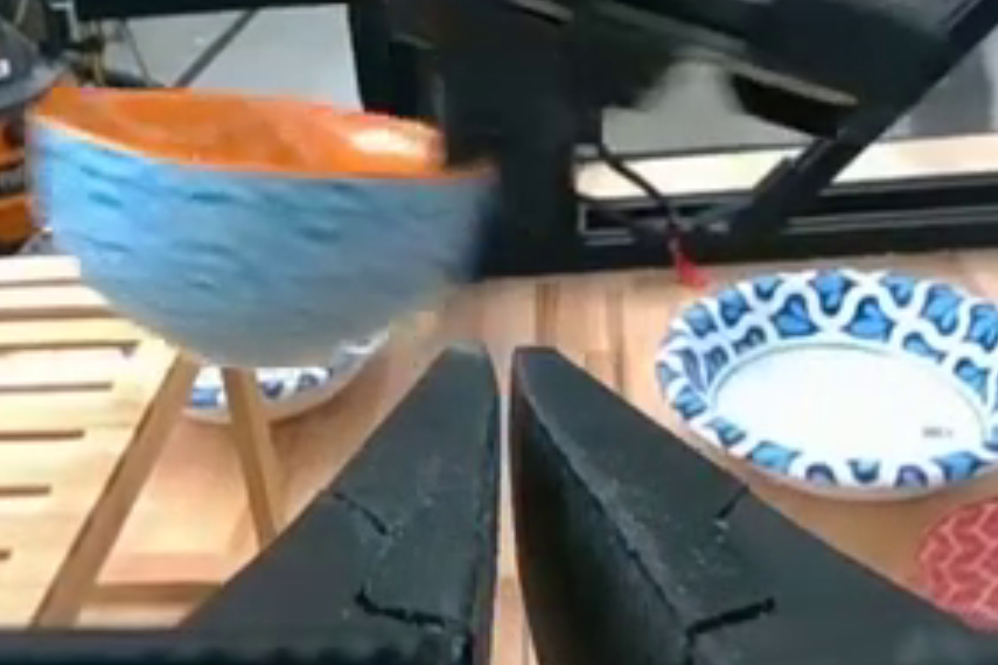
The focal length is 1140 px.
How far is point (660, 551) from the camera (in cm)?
6.6
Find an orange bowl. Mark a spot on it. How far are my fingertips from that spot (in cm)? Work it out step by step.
Where the fingertips would meet: pixel (504, 395), depth ≈ 11.0 cm
Orange bowl: pixel (232, 229), depth ≈ 24.8 cm
Forward = object depth - fingertip depth = 24.8 - 11.0 = 13.8 cm
Right of the fingertips ≈ -4.6 cm
Down from the fingertips ≈ -1.2 cm
Total distance = √(forward² + right² + down²) = √(13.8² + (-4.6)² + (-1.2)²) = 14.6 cm
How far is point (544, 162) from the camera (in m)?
0.29
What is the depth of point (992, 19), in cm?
65.1
